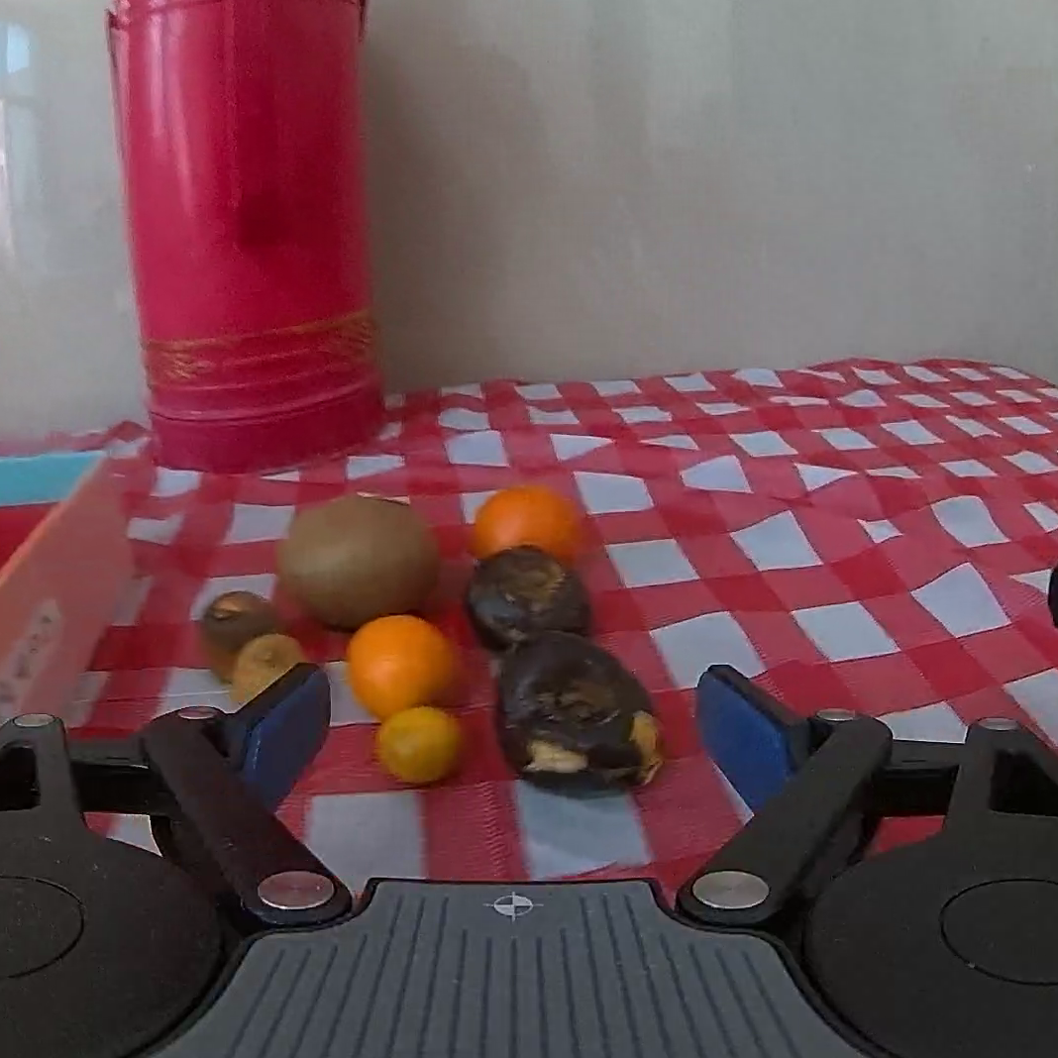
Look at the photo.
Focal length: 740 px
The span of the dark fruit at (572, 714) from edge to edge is 41 mm.
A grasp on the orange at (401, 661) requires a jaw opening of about 31 mm.
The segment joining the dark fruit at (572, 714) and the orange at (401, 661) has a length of 51 mm.
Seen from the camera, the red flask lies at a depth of 265 mm.
